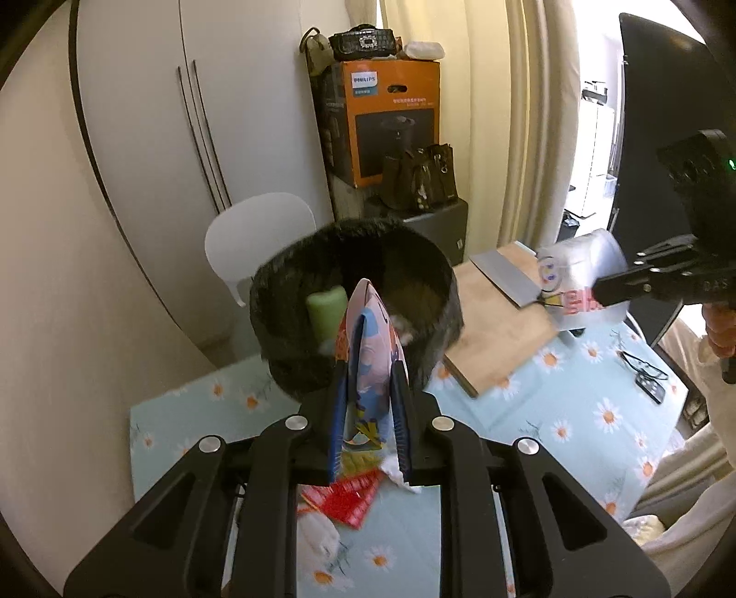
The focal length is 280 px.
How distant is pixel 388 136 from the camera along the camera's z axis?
0.986 meters

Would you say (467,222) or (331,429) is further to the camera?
(467,222)

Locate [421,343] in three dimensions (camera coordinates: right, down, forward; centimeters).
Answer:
(4.9, 4.0, 25.0)

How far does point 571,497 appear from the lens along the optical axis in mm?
43

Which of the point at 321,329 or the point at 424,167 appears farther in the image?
the point at 424,167

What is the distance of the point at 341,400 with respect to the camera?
0.313ft

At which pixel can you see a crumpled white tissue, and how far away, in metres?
(322,536), 0.214 metres

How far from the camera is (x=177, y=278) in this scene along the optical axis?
1.153 meters

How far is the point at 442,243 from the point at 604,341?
0.807 m

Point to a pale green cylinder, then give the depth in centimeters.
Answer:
[327, 313], 43.3 centimeters

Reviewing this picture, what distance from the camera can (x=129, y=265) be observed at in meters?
0.659

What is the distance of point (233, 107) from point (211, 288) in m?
0.875

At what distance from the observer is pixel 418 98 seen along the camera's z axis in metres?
0.914

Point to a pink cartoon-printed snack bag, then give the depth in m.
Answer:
(368,350), 0.113 m

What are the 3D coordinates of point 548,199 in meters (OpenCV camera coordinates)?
(0.584, -0.321, 0.739)

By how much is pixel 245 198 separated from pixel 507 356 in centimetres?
118.2

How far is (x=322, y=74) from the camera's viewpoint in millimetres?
870

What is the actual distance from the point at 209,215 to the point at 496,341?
1.205 meters

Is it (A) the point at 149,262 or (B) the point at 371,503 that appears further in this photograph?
(A) the point at 149,262

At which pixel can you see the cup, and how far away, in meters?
(584, 281), 0.149 meters

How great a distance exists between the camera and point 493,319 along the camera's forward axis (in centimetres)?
46.5

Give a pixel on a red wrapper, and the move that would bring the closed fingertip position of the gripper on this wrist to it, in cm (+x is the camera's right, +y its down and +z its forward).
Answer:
(349, 499), offset (-2.0, 20.6, 14.8)

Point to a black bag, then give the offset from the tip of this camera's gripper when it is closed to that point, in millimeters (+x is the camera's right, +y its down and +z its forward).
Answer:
(287, 314), offset (-116, -12, 275)
